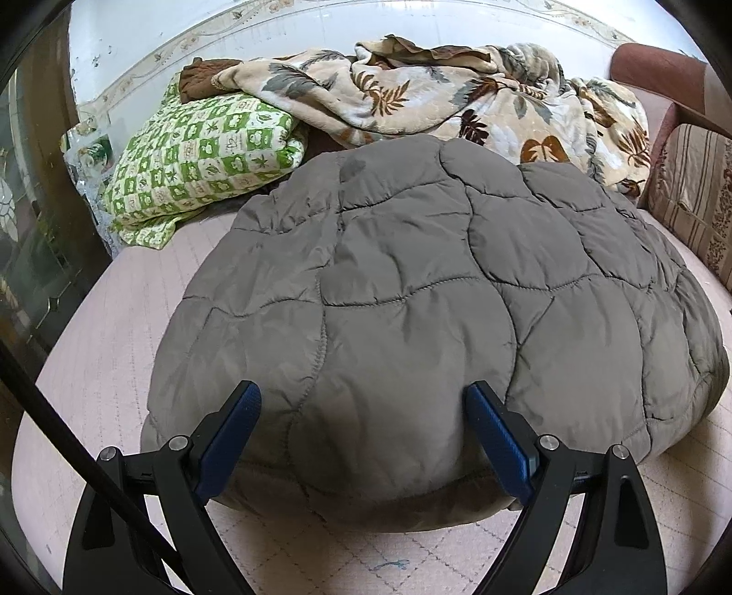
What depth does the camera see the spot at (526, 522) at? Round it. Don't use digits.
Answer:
Four centimetres.
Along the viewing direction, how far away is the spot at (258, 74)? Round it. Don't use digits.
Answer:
Thirty-five centimetres.
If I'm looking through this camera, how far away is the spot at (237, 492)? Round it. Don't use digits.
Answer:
Eleven centimetres.
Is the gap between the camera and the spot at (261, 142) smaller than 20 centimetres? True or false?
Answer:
False.
